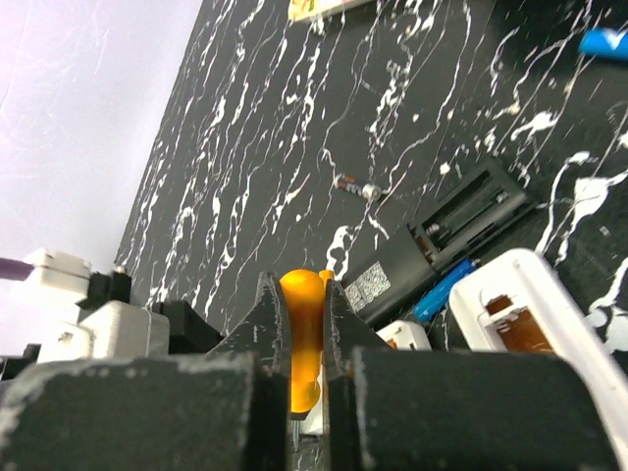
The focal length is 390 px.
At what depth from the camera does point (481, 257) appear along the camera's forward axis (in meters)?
0.207

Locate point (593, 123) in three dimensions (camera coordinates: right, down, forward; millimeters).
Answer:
(132, -56, 181)

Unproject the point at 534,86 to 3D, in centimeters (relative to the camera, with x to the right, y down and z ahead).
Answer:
(11.7, -8.3, 20.6)

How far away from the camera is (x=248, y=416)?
33 millimetres

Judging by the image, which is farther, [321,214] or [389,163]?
[321,214]

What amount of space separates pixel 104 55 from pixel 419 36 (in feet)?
1.893

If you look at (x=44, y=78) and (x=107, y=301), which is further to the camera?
(x=44, y=78)

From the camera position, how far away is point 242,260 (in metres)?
0.381

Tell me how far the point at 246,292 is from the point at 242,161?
0.501 ft

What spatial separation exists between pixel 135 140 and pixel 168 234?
25.7 centimetres

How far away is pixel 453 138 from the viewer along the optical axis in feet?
0.775

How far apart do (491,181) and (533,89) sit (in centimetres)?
5.6

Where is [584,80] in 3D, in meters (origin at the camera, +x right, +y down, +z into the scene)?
(0.132, -0.079, 0.189)

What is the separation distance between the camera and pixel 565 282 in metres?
0.175

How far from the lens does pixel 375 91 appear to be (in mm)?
296

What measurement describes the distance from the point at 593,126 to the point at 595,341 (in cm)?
10.2

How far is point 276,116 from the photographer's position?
397 millimetres

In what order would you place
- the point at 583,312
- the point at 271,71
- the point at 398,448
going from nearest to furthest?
the point at 398,448
the point at 583,312
the point at 271,71

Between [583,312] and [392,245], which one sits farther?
[392,245]

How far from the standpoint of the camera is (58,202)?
0.645 meters

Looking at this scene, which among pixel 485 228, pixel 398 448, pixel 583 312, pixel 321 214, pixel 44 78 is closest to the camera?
pixel 398 448

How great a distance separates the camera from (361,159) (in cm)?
29.0

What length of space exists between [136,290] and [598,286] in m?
0.578
